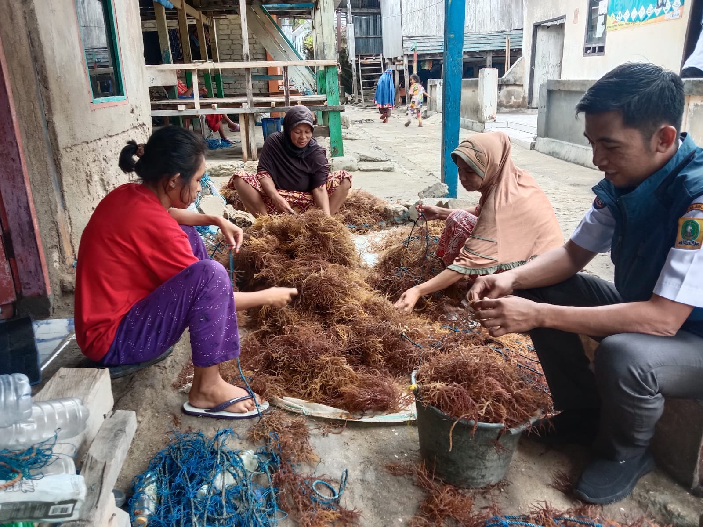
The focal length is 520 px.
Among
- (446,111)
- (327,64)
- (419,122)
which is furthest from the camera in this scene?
(419,122)

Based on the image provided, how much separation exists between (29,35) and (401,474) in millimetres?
2931

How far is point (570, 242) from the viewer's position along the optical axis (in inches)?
89.9

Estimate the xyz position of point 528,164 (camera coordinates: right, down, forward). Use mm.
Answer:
(3457, -1932, 10172)

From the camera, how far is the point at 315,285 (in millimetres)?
3188

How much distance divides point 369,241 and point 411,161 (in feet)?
19.6

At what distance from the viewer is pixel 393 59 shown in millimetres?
27797

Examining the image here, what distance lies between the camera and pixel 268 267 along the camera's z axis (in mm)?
3521

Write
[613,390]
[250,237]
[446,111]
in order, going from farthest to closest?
[446,111] → [250,237] → [613,390]

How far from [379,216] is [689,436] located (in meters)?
4.26

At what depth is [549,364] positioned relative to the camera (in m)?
2.21

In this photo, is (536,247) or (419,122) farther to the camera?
(419,122)

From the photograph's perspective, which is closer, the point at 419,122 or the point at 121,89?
the point at 121,89

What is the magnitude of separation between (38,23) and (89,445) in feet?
8.03

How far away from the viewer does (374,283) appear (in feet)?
12.7

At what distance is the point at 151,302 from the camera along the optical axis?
2.15 metres

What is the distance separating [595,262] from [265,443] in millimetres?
3567

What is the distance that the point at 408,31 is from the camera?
24766 millimetres

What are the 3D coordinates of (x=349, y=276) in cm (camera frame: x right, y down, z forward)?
(-2, 9, 344)

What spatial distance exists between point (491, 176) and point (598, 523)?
208 centimetres

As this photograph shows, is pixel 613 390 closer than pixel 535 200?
Yes

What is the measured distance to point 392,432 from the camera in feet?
7.64

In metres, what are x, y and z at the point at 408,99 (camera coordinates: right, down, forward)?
(2.45, -7.01, 22.30)
